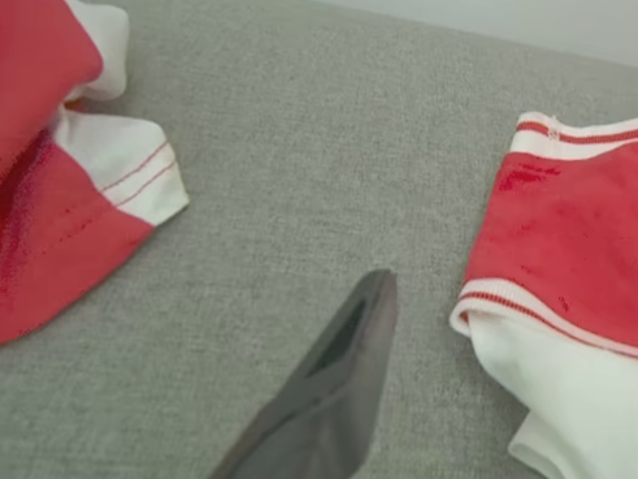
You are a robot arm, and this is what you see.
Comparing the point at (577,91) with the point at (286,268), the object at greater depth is the point at (577,91).
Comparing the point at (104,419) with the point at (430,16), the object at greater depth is the point at (430,16).
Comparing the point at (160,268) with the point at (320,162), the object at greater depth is the point at (320,162).
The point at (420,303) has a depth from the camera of 7.2 in.
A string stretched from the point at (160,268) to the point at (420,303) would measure 2.8 in.
